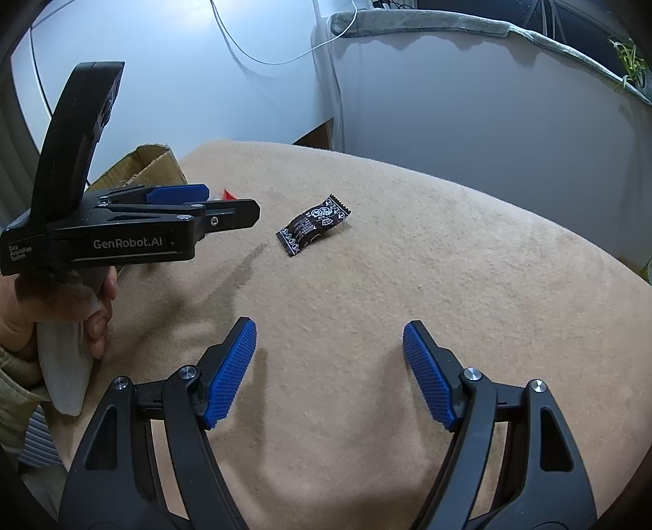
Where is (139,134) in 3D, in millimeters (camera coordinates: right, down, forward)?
(-290, -192, 274)

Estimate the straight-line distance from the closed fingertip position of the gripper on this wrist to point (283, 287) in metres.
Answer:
0.04

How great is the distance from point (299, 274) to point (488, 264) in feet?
0.41

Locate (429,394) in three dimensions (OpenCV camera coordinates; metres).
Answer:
(0.037, 0.050, 0.076)

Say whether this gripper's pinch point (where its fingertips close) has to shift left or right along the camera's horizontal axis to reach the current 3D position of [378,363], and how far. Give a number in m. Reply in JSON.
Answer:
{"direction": "right", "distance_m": 0.025}

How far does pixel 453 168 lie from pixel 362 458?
25.68 inches

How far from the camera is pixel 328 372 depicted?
0.387 feet

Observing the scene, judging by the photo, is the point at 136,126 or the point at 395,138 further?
the point at 395,138

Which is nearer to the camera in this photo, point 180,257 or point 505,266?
point 180,257

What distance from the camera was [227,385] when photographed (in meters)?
0.08

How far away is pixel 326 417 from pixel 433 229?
0.14 meters

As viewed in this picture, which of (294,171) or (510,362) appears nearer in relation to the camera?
(510,362)

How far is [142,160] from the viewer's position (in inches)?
10.89

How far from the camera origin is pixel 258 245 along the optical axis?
0.594 ft

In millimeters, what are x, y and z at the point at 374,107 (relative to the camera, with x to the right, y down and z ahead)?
(126, -394, 568)

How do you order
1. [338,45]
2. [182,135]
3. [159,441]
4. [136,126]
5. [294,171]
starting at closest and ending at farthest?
1. [159,441]
2. [294,171]
3. [136,126]
4. [182,135]
5. [338,45]

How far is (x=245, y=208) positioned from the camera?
0.15 meters

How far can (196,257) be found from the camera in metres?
0.18

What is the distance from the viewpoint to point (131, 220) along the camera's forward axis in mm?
82

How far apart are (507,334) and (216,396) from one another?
14.5 centimetres

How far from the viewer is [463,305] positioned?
12.7cm

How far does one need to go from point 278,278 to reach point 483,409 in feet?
0.44

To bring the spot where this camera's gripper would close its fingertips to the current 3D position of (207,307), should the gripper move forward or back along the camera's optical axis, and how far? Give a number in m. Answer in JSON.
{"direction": "forward", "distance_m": 0.023}

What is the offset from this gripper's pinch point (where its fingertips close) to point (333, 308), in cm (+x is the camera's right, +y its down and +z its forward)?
(0.3, -0.8, 1.1)

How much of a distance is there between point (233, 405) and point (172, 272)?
4.76 inches

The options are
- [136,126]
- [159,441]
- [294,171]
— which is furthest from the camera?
[136,126]

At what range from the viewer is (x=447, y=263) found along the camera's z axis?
146mm
